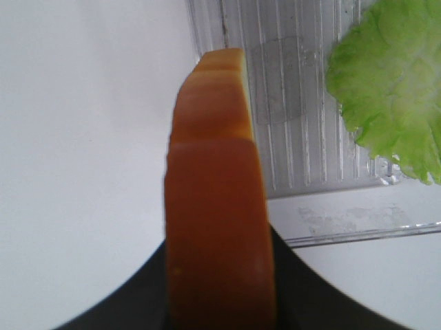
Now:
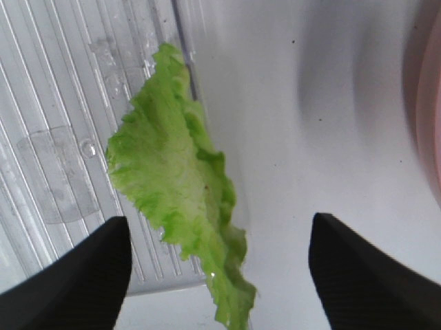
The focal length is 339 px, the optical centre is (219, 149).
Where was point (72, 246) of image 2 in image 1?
[271, 146]
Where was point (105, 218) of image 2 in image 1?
[307, 123]
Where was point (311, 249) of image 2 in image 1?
on the gripper
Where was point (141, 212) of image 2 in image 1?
[341, 117]
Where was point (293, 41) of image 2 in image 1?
out of view
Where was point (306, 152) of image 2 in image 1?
out of view
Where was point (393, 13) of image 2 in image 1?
out of view
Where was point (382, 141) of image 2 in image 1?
out of view
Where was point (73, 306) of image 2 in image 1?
on the gripper
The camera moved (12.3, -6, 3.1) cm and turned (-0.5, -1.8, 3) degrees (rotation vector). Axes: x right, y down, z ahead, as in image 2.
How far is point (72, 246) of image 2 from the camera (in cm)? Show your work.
In image 1: (271, 146)
Lens distortion: small
Without the rotation = (271, 146) rotated by (0.5, 1.8, -3) degrees = (282, 140)
Shift in x = 282 - 72 = 210 px
Pixels from centre = 282 - 219 = 63 px
Depth = (focal length * move right - pixels from centre * move ahead) / shift = (339 * 12.3 - 63 * 3.1) / 210 = (4169.7 - 195.3) / 210 = 3974.4 / 210 = 18.9 cm
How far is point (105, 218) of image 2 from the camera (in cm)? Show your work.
In image 1: (307, 123)
Lens distortion: small
Without the rotation = (307, 123) rotated by (0.5, 1.8, -3) degrees = (317, 115)
Shift in x = 317 - 105 = 212 px
Pixels from centre = 317 - 219 = 98 px
Depth = (focal length * move right - pixels from centre * move ahead) / shift = (339 * 12.3 - 98 * 3.1) / 212 = (4169.7 - 303.8) / 212 = 3865.9 / 212 = 18.2 cm
